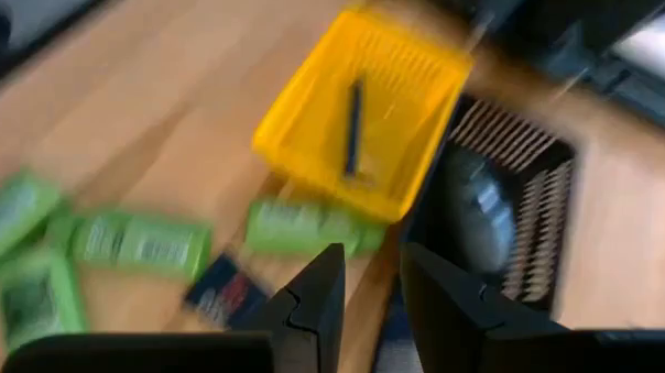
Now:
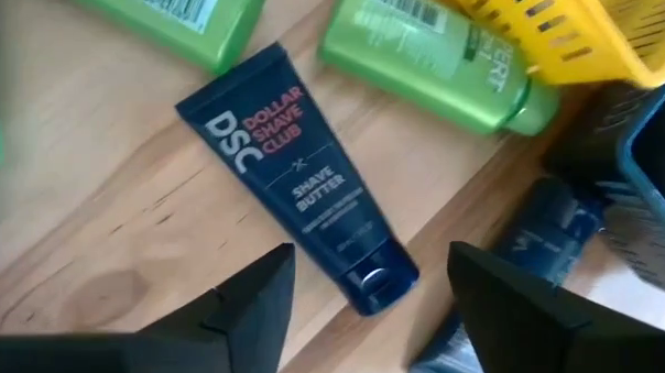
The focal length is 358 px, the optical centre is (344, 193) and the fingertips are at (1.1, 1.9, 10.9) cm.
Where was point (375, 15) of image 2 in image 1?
[269, 220]
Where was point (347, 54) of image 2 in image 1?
[263, 240]
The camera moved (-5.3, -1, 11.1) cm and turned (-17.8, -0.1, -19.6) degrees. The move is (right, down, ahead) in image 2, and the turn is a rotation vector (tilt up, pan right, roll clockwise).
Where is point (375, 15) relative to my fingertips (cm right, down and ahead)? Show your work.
In image 1: (269, 220)
Lens distortion: small
With the camera's turn undone = (269, 220) rotated by (17.8, 0.1, 19.6) degrees = (281, 81)
Shift in x = 281 - 375 = -94 px
Pixels from centre = 281 - 344 = -63 px
Depth = (focal length * move right - pixels from centre * move ahead) / shift = (358 * (-5.3) - (-63) * 11.1) / (-94) = (-1897.4 - (-699.3)) / (-94) = -1198.1 / (-94) = 12.7 cm
Right of the camera = (x - centre x) * depth / focal length = (375 - 344) * 12.7 / 358 = 1.1 cm
Down from the camera = (y - centre y) * depth / focal length = (15 - 193) * 12.7 / 358 = -6.3 cm
From the fingertips = (right, down, depth) - fingertips = (1.1, -6.3, 12.7) - (1.1, 1.9, 10.9) = (0.0, -8.2, 1.8) cm
Between the fingers? no
